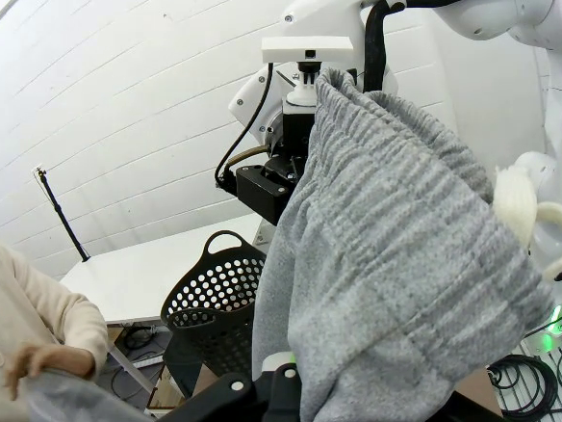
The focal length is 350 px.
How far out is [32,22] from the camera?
4.847ft

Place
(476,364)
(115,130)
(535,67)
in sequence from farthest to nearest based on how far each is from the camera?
(115,130) > (535,67) > (476,364)

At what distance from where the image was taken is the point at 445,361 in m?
0.069

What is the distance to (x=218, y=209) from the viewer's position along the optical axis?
73.82 inches

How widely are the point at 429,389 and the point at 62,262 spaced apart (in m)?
2.758

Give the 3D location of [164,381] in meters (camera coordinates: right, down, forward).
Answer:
(-0.674, 0.973, 1.760)

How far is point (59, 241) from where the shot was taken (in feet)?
7.051

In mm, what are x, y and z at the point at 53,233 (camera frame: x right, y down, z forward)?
(-1634, 151, 2127)

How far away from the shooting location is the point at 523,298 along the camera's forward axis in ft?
0.210

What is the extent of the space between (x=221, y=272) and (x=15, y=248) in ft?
8.267

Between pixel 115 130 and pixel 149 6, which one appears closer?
pixel 149 6

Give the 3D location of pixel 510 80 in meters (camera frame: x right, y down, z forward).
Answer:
(1.154, -0.666, 1.401)

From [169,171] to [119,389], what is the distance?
4.995 ft

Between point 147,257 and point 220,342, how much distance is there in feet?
3.141

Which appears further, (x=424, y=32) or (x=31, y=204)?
(x=31, y=204)

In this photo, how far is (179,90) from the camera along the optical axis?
5.423 feet

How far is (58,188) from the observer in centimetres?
196.9

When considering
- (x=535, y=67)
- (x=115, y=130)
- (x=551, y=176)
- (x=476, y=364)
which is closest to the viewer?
(x=476, y=364)

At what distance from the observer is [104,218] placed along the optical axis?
79.58 inches

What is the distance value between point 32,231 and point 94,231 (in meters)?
0.643

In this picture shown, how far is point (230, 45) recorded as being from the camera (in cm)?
155.5

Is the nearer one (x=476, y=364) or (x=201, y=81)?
(x=476, y=364)

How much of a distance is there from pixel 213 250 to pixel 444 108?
1279 mm
